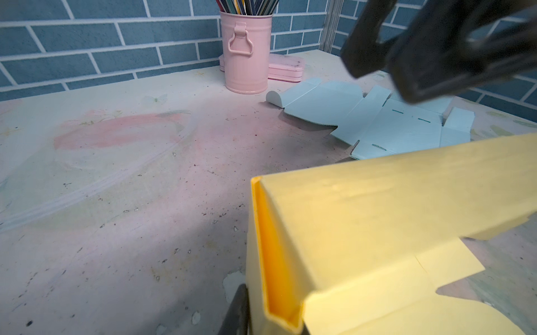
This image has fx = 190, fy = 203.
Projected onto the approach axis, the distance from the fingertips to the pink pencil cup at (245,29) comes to 32 cm.
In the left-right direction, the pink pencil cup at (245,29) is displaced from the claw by 2 cm to the left.
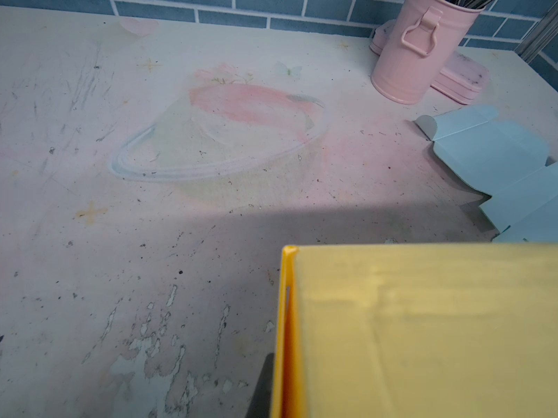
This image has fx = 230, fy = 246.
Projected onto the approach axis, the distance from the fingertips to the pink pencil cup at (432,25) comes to 30 cm.
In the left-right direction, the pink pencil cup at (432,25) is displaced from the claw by 19 cm to the right.
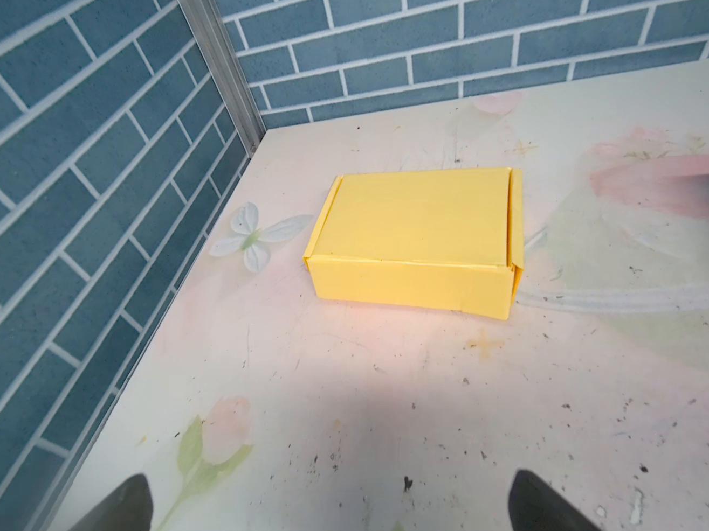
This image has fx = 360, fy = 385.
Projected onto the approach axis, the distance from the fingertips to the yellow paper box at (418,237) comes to 19 cm.
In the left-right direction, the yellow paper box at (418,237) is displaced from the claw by 7 cm to the right.
